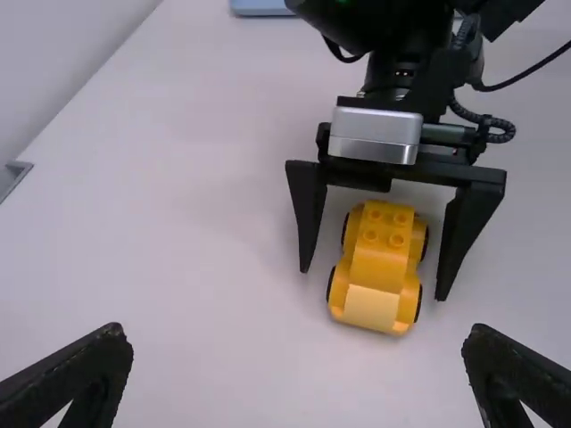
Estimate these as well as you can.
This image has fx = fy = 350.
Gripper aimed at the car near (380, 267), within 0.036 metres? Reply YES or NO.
NO
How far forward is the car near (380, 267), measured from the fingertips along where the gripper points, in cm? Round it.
11 centimetres
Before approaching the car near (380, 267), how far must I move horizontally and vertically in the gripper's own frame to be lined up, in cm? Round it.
5 centimetres to the right, 5 centimetres down
